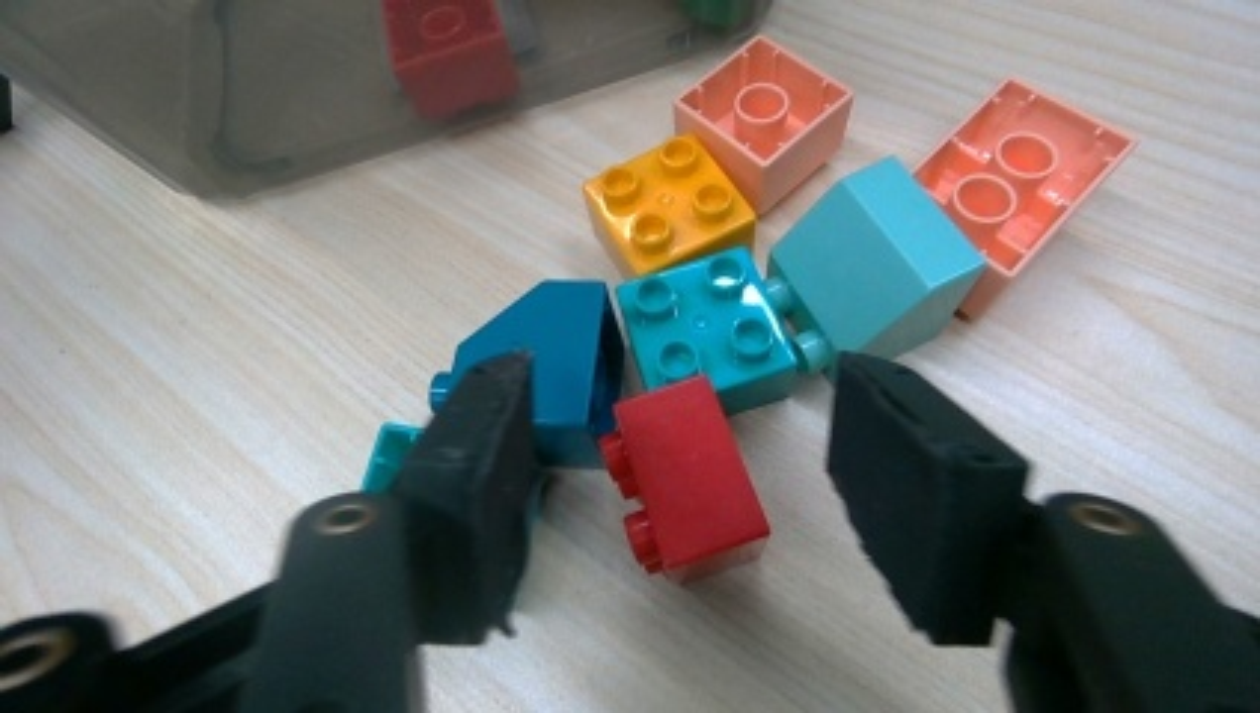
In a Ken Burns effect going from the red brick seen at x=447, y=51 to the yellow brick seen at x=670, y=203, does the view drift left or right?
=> Right
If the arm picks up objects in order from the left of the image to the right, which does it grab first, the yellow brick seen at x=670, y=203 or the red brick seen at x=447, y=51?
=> The red brick
